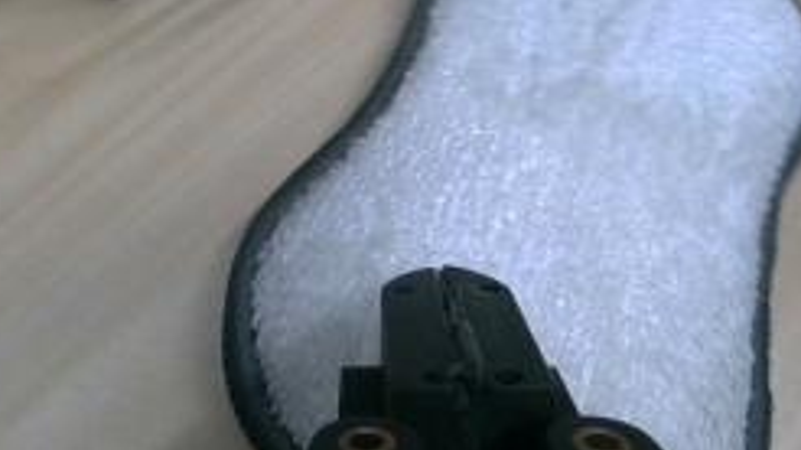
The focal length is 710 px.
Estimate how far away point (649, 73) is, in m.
0.16
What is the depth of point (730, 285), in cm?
14.5
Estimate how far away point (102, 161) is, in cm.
14.3
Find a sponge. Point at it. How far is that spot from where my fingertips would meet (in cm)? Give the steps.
Where the fingertips would meet: at (438, 327), depth: about 11.4 cm
Sponge: at (561, 154), depth: about 15.2 cm
Ahead = object depth - fingertip depth = 15.2 - 11.4 = 3.8 cm
Right of the fingertips: about 3.0 cm
Down from the fingertips: about -3.5 cm
Straight-line distance = sqrt(ahead^2 + right^2 + down^2) = sqrt(3.8^2 + 3.0^2 + (-3.5)^2) = 6.0 cm
